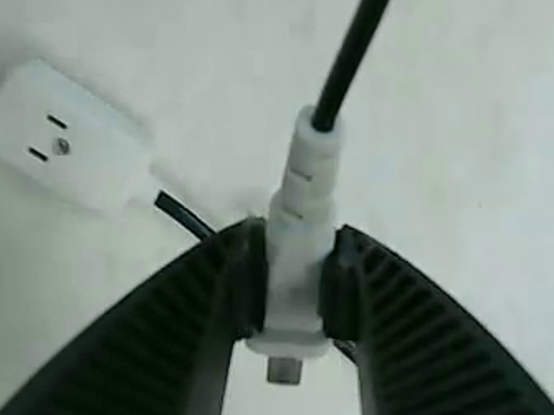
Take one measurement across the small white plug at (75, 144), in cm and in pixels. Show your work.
True size ≈ 3.3 cm
Edge pixels: (50, 187), (102, 101)
Size in pixels = sqrt((102 - 50)^2 + (187 - 101)^2) = 100 px
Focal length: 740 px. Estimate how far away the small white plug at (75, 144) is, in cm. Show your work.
Distance from the camera = focal length * true size / size in pixels = 740 * 3.3 / 100 = 24.4 cm
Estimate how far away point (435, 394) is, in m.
0.093
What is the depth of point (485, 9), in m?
0.240
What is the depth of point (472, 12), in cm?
24.1
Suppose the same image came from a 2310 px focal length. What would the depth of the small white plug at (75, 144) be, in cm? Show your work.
Distance from the camera = focal length * true size / size in pixels = 2310 * 3.3 / 100 = 76.2 cm
